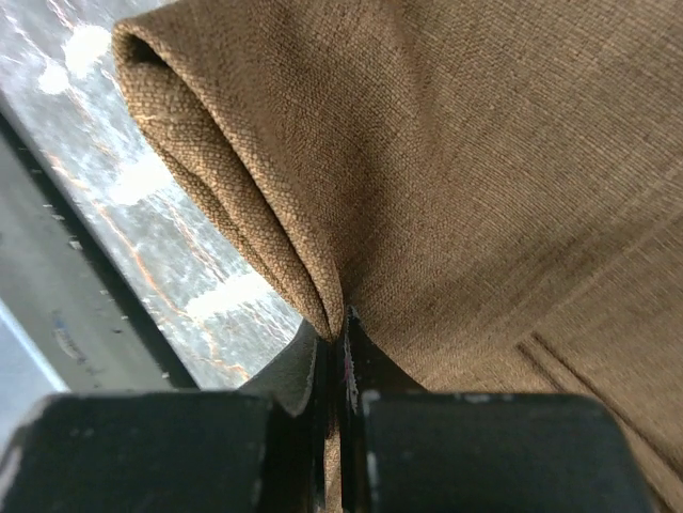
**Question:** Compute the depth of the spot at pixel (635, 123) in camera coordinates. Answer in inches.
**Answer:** About 4 inches from the camera.

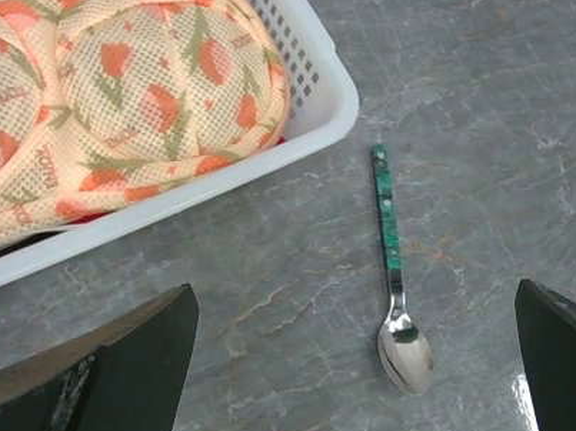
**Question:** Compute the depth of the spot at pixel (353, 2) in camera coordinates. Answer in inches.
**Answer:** About 22 inches from the camera.

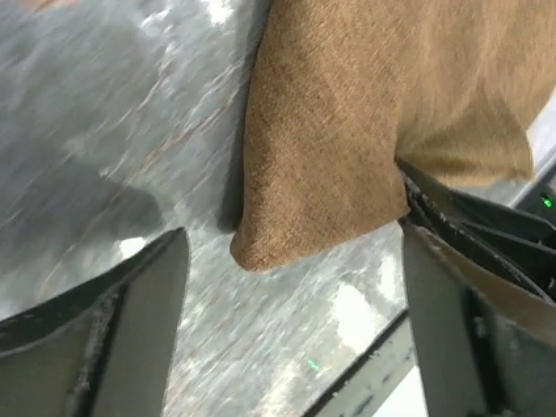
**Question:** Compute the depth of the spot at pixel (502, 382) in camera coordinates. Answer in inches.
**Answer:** About 3 inches from the camera.

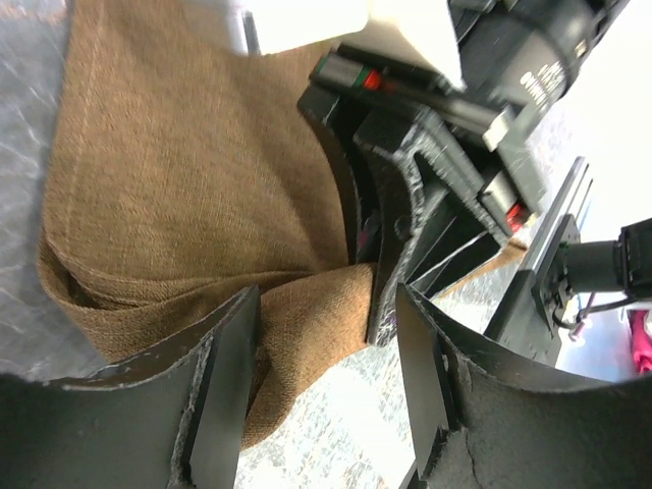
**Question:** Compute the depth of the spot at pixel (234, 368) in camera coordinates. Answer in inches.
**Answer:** About 4 inches from the camera.

